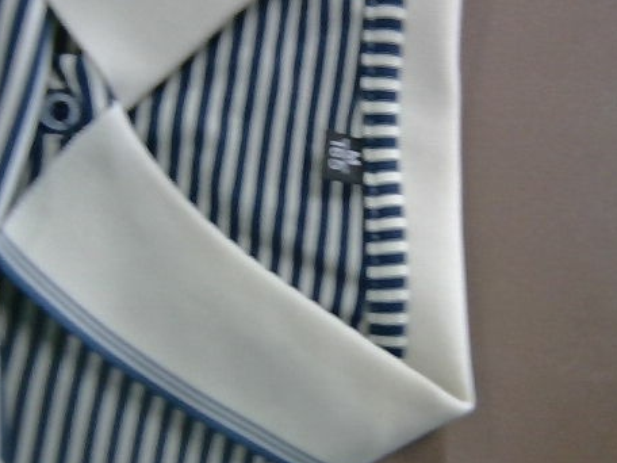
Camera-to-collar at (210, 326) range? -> 0.163 m
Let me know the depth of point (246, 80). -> 0.176 m
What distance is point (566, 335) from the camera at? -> 0.195 m
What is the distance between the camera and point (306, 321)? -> 0.165 m
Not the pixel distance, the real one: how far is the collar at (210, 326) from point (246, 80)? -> 0.069 m
